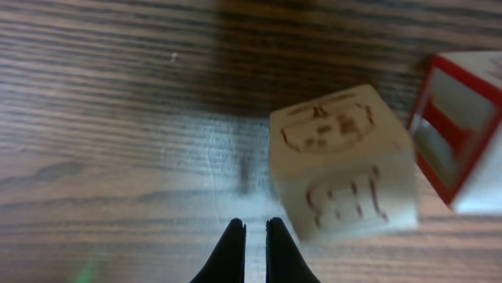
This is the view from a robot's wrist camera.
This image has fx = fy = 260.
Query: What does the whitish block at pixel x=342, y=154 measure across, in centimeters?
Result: Maybe 2.9 centimeters.
